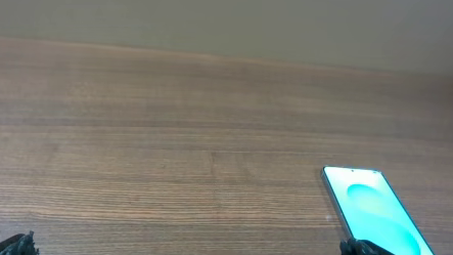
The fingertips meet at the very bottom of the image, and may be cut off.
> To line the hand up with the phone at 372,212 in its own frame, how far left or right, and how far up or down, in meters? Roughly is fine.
Right: 0.17m; down: 0.13m.
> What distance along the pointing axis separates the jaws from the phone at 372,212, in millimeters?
Approximately 184mm.
